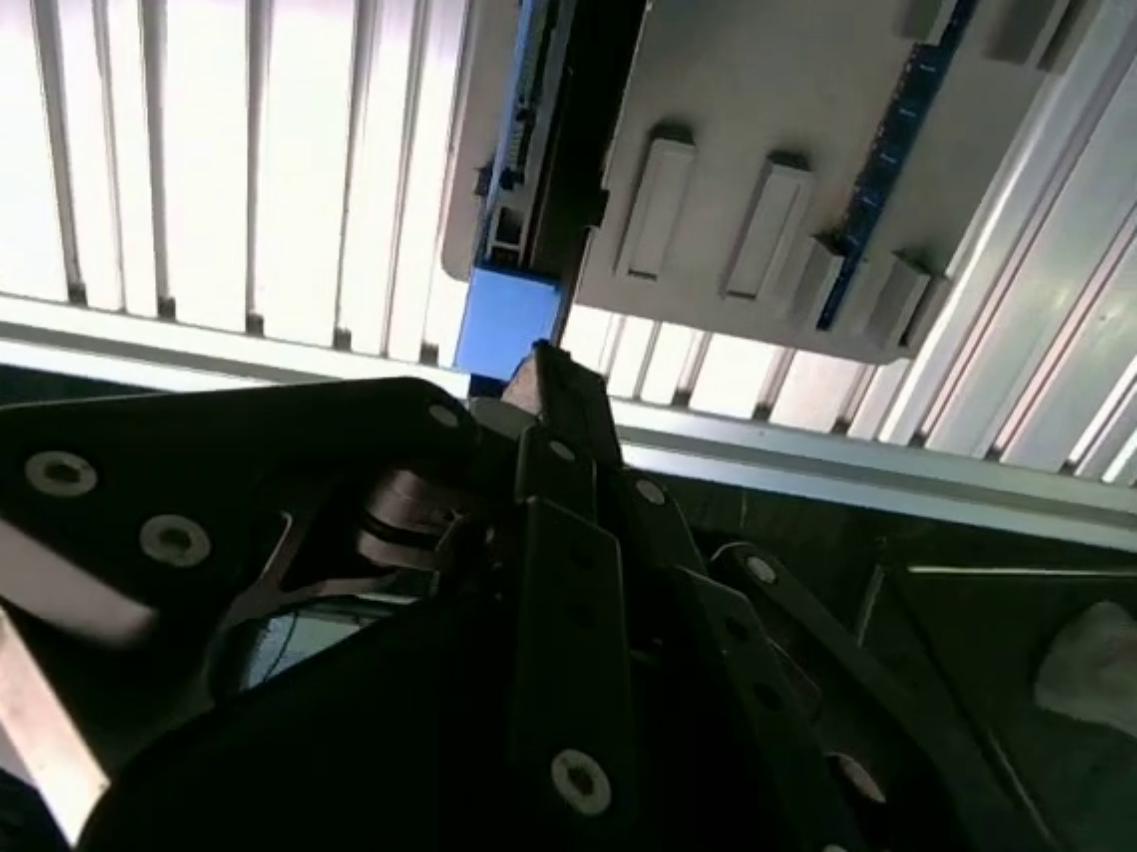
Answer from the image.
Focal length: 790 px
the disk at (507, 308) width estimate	0.8in.
